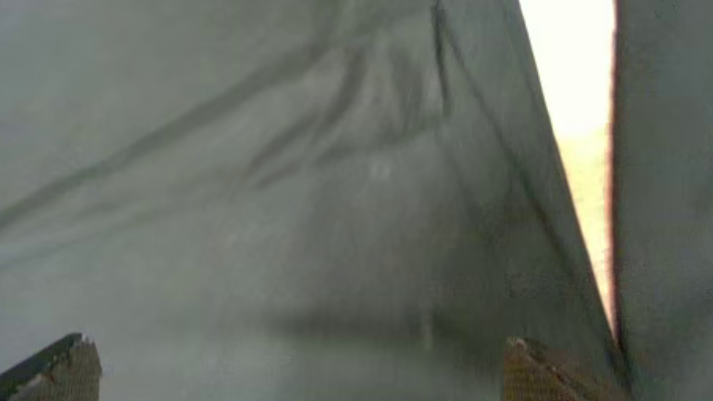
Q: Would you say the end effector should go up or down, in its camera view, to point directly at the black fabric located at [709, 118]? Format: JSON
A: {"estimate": "up"}
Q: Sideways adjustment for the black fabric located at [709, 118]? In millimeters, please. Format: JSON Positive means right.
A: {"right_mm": 123}
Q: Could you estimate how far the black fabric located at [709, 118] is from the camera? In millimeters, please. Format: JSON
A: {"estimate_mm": 152}
